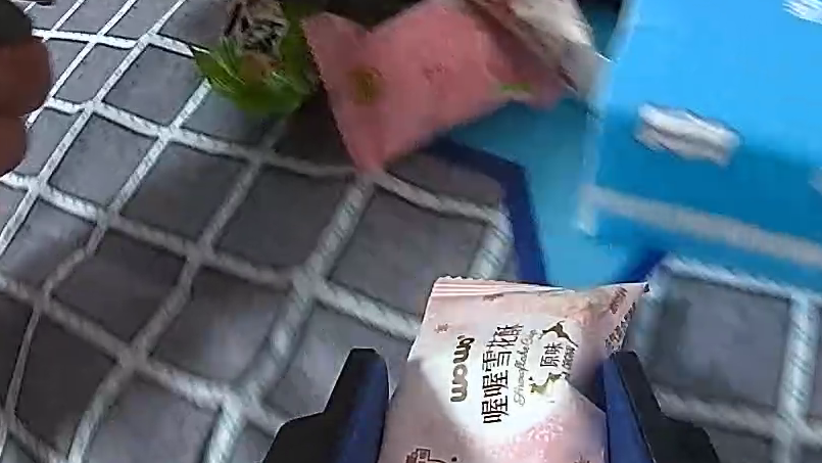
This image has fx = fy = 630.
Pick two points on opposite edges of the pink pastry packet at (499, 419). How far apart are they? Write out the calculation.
Physical size: about 3.8 cm
Endpoints: (388, 411), (603, 427)
Size in pixels = sqrt((603 - 388)^2 + (427 - 411)^2) = 216 px
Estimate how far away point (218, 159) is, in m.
0.195
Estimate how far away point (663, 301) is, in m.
0.158
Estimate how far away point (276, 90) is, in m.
0.191
